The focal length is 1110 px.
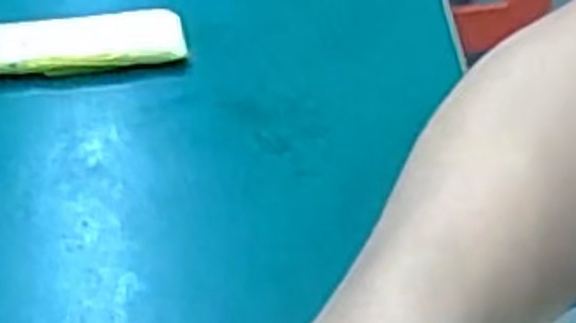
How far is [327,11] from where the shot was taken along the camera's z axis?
1.489 feet

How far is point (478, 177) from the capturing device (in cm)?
31.6

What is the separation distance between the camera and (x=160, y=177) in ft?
1.277

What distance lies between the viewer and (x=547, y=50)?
1.197ft

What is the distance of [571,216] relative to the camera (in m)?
0.329

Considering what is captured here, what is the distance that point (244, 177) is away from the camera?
1.291 ft

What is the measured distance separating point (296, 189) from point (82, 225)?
76mm

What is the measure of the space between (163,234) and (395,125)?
99 millimetres

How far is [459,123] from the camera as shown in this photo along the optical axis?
13.51 inches

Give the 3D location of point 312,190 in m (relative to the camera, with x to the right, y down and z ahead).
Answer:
(0.008, 0.010, 0.392)

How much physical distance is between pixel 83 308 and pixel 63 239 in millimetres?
28

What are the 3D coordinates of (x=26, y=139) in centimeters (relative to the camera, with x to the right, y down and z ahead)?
(-9.5, -0.8, 39.6)

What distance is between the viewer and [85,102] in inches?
16.07

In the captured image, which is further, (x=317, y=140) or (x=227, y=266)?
(x=317, y=140)

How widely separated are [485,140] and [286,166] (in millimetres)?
88

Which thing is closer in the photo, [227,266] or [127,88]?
[227,266]

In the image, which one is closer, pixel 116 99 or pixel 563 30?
pixel 563 30

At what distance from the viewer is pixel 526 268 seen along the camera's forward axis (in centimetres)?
30.2

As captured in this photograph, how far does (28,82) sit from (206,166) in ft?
0.253

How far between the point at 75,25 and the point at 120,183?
0.237 feet

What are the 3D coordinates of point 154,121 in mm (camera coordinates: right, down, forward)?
(-49, -15, 404)
